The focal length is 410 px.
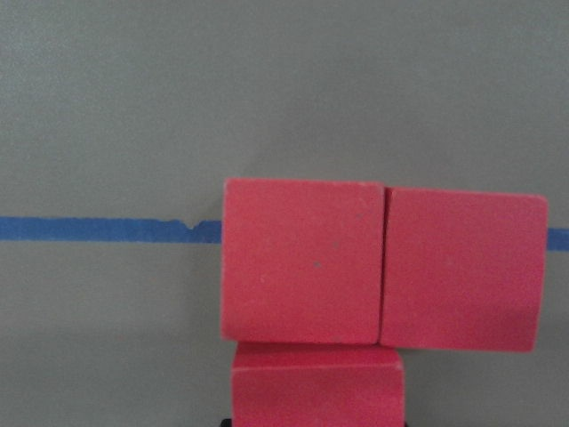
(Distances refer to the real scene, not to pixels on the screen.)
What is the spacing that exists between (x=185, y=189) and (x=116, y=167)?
3.0 centimetres

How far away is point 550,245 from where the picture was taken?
0.177 meters

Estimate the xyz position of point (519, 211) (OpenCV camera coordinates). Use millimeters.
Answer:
(72, -1, 127)

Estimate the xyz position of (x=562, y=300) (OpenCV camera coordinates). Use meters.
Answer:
(0.121, 0.037, 0.179)

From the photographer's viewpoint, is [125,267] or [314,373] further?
[125,267]

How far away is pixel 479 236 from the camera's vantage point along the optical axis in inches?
5.00

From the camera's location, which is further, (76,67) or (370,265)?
(76,67)

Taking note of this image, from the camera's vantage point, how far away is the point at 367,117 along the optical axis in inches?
6.82

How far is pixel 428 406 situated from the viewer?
0.182m

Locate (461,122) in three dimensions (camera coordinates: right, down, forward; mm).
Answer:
(75, -39, 174)

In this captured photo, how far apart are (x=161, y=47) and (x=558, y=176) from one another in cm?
17.6

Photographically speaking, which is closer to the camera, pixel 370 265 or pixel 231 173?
pixel 370 265

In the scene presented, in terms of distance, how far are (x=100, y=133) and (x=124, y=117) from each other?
12 mm

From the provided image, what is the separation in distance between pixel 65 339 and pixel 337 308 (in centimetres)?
12.2

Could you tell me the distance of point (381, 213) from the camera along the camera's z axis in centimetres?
12.7

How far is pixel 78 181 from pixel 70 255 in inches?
1.24

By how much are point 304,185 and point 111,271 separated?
0.099 metres

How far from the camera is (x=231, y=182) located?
0.410 ft

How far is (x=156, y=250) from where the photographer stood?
17.4cm

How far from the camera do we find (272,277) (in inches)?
5.02

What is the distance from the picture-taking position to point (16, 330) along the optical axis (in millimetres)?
175
